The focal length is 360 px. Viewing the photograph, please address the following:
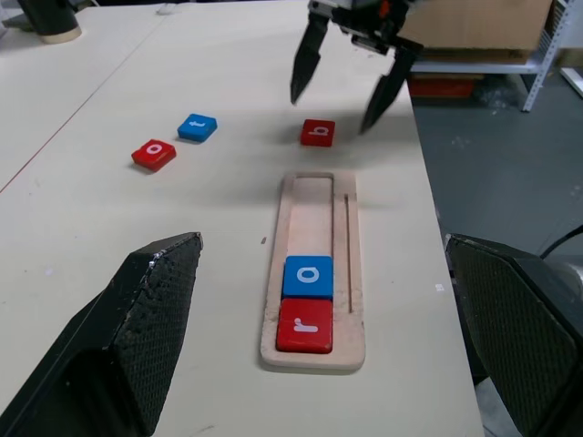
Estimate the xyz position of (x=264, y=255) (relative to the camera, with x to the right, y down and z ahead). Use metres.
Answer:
(-0.018, 0.025, 0.260)

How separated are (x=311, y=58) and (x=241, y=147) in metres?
0.10

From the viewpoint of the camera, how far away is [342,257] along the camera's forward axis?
0.25 meters

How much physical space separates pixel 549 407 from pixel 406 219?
0.724ft

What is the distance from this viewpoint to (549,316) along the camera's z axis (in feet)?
0.21

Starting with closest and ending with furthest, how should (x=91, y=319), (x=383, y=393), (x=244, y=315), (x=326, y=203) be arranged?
1. (x=91, y=319)
2. (x=383, y=393)
3. (x=244, y=315)
4. (x=326, y=203)

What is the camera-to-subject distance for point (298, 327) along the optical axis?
21.2 cm

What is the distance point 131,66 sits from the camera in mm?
501

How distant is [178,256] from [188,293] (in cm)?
1.1

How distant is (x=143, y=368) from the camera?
0.07m

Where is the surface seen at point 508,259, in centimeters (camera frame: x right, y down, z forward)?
(4.7, 0.9, 7.6)

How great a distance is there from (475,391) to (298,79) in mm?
265

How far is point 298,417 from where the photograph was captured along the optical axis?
186 mm

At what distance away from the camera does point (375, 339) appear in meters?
0.21

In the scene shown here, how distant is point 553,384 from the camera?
0.06 metres

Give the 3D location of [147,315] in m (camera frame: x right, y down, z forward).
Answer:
(-0.027, 0.018, 0.068)

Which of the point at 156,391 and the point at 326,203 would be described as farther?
the point at 326,203

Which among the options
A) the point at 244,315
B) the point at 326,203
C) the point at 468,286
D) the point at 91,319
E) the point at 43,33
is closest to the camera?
the point at 91,319

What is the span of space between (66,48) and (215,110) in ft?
1.15

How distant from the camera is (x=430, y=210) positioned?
282mm

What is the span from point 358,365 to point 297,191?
14.7cm

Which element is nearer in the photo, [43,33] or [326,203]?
[326,203]

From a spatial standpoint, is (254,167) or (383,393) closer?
(383,393)
